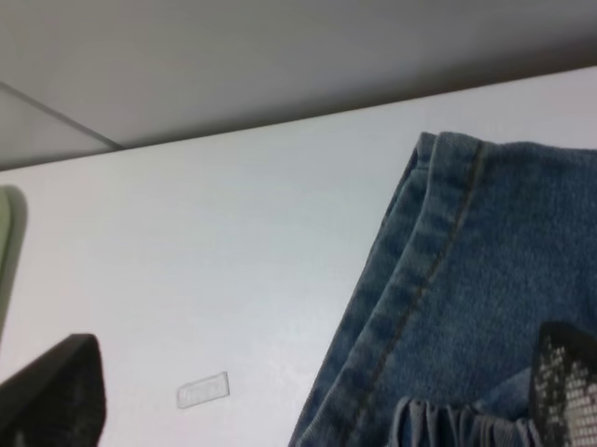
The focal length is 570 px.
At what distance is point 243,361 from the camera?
0.879 ft

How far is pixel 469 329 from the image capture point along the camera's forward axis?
218 mm

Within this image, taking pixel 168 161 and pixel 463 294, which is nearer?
pixel 463 294

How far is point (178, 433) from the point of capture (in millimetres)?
274

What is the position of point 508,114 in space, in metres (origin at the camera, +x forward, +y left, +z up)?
(0.251, -0.092, 0.049)

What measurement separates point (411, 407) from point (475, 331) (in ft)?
0.12

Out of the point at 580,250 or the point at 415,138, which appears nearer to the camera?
the point at 580,250

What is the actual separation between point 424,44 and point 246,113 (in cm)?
10.8

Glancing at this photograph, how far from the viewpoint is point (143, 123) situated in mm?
337

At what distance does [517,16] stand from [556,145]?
0.05 m

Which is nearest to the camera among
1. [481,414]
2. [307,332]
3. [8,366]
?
[481,414]

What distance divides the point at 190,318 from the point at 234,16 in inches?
5.86

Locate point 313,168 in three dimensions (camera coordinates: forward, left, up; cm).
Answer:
(29.2, -0.7, 2.9)

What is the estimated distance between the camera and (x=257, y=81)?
11.27 inches

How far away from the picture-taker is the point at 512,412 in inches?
7.89

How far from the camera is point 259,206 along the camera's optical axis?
0.978 ft

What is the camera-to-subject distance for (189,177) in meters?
0.33

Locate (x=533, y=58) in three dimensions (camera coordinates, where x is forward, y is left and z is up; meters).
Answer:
(0.251, -0.102, 0.073)

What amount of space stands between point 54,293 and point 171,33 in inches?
7.16

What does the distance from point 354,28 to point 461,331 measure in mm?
134

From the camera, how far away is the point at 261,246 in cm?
28.7

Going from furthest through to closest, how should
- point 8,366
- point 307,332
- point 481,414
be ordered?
1. point 8,366
2. point 307,332
3. point 481,414
